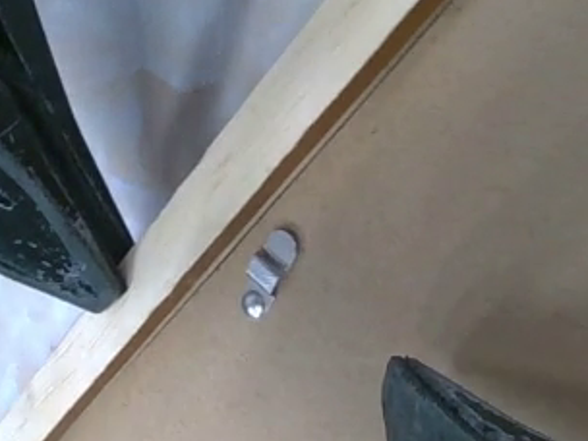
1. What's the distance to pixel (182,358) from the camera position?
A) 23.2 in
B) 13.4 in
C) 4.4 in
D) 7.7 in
D
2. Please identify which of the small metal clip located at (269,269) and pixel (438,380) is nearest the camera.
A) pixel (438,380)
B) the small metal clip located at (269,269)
A
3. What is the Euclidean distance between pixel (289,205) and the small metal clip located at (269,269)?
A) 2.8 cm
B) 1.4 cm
B
